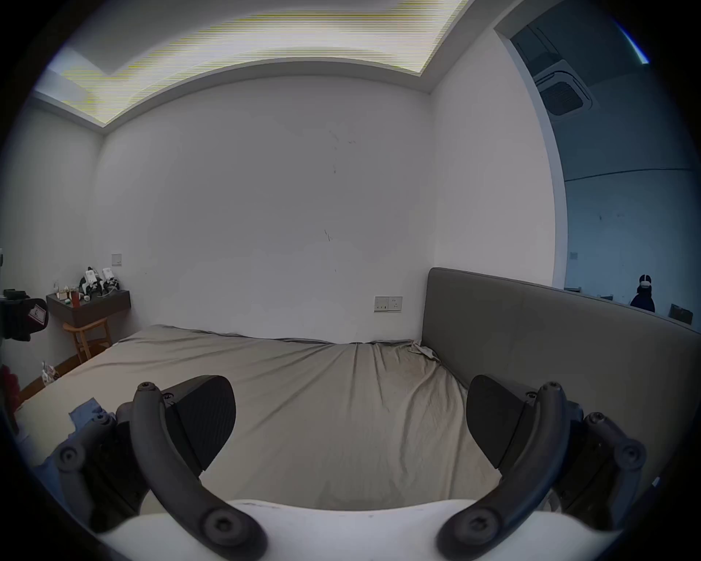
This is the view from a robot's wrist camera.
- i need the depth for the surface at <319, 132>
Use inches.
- 42.5in.
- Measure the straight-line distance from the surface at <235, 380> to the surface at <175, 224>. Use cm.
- 109.0cm.
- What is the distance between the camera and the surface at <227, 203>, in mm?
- 1074mm.
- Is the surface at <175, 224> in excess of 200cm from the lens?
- No.
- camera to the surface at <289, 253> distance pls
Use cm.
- 116.9cm.
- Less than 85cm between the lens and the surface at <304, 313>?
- No.
